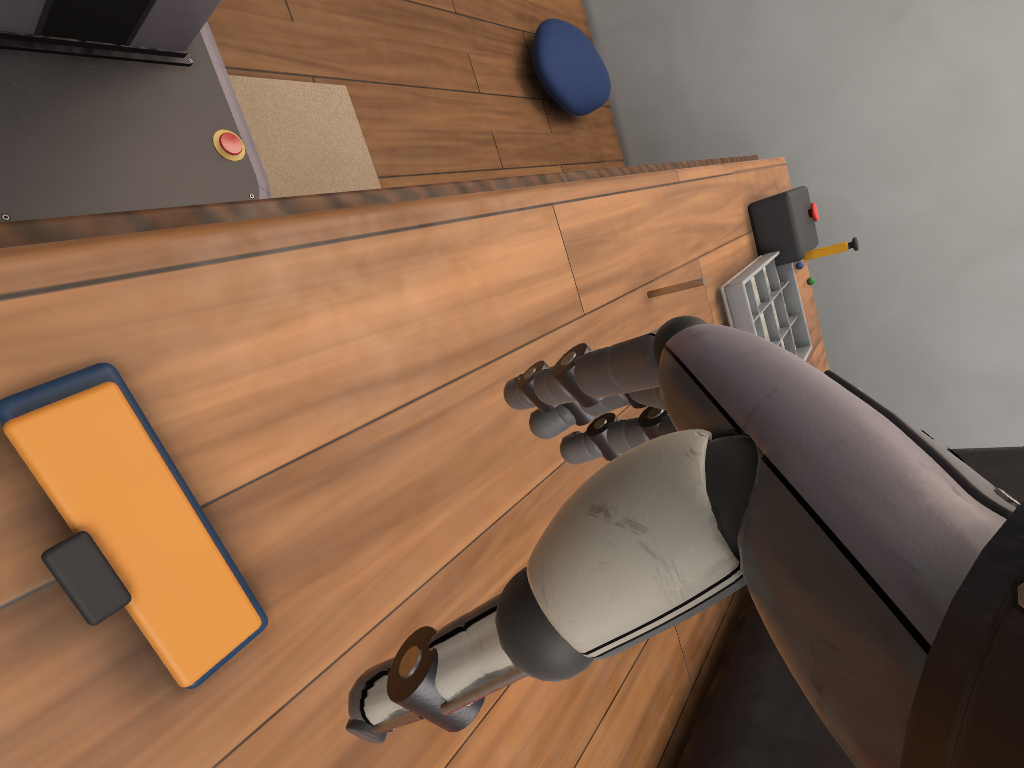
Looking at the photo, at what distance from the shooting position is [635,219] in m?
0.769

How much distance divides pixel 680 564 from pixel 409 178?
5.040 feet

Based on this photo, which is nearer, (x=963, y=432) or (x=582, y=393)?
(x=582, y=393)

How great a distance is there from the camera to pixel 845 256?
6.919 ft

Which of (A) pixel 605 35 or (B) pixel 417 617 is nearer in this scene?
(B) pixel 417 617

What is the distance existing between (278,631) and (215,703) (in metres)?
0.045

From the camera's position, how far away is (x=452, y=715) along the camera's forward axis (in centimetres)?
10.1

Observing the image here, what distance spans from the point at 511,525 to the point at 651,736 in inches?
13.97

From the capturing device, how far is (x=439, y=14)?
5.377 feet

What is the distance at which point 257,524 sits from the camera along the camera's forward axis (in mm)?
326

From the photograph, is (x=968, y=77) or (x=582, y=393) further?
(x=968, y=77)

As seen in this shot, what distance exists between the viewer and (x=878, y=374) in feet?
7.146

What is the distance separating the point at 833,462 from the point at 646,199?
2.649ft

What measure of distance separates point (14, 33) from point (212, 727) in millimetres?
810

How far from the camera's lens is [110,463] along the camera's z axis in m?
0.254

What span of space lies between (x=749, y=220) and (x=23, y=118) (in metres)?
1.243

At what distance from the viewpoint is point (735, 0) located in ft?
6.690

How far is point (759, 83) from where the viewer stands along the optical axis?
2083mm

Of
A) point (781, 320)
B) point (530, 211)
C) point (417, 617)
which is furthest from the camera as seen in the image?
point (781, 320)

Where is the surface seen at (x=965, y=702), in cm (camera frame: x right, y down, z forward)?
(3.4, 2.4, 4.1)

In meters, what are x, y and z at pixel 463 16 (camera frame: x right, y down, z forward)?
(-0.153, -1.160, 1.725)

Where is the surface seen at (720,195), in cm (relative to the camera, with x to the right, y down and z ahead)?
(41.0, -37.1, 107.4)

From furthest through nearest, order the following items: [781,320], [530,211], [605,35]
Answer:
[605,35] → [781,320] → [530,211]
